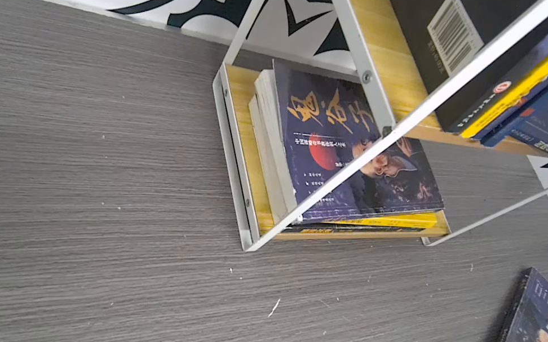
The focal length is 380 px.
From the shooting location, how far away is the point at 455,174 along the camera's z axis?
67.1cm

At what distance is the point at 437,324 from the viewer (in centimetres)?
47.7

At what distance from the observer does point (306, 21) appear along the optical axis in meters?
0.60

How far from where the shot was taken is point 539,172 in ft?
2.83

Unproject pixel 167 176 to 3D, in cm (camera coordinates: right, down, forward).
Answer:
(-11.2, 0.6, 38.0)

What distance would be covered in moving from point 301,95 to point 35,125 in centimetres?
25.8

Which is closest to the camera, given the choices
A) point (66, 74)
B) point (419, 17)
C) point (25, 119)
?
point (419, 17)

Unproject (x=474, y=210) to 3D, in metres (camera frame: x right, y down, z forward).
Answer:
(0.312, 0.064, 0.649)

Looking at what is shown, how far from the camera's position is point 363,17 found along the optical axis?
0.910ft

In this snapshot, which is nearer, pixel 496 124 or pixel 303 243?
pixel 496 124

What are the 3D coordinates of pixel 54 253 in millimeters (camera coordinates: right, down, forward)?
(-182, 64, 286)

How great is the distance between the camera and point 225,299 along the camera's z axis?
13.63 inches

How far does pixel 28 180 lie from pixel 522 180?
832 mm

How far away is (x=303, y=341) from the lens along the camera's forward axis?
36.7cm

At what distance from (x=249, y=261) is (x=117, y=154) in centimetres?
16.7

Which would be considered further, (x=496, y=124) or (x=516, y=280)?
(x=516, y=280)

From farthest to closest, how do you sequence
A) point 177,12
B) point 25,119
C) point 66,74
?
point 177,12 → point 66,74 → point 25,119

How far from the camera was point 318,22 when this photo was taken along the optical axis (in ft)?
1.98

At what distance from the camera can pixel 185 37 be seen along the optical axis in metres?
0.50

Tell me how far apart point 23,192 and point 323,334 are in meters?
0.31

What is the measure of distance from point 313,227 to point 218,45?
0.908 feet

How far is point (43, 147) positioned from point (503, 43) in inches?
13.47

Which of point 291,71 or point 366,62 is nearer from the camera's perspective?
point 366,62
